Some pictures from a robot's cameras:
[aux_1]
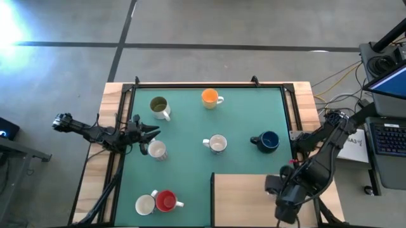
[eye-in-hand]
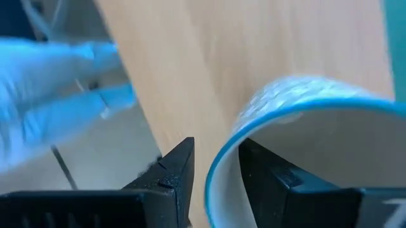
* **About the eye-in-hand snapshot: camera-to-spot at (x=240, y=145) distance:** 103 mm
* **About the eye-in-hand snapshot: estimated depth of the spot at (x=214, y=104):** 181 mm
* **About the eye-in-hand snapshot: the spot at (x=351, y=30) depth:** 141 mm
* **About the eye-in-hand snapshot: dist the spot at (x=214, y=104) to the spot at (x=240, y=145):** 82 mm
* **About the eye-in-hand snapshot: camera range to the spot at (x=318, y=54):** 152 mm
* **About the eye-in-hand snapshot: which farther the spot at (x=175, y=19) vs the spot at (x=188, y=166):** the spot at (x=175, y=19)
